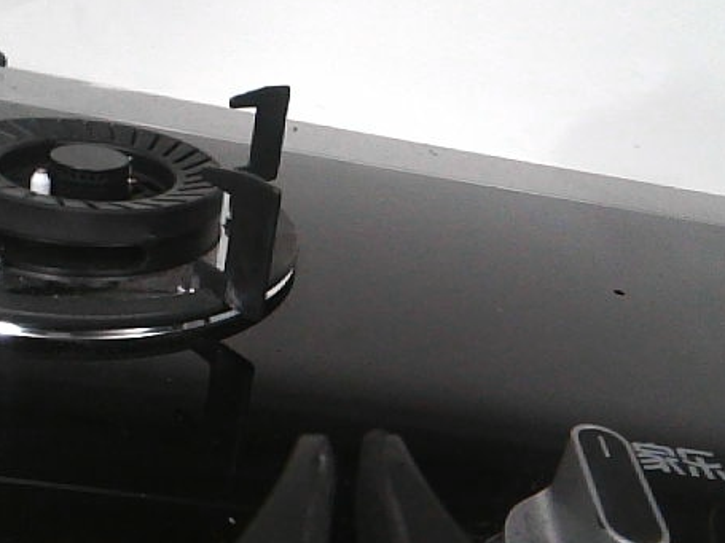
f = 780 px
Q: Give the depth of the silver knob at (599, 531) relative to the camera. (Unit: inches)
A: Somewhere near 7.0 in.
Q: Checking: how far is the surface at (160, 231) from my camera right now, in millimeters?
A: About 289 mm.
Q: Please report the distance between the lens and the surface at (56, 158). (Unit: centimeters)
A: The camera is 30.7 cm from the surface at (56, 158).
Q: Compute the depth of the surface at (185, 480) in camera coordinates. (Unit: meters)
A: Looks like 0.209 m.
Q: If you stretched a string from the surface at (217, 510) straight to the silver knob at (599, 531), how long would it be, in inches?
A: Just about 3.7 in.
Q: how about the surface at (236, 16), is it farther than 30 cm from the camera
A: yes
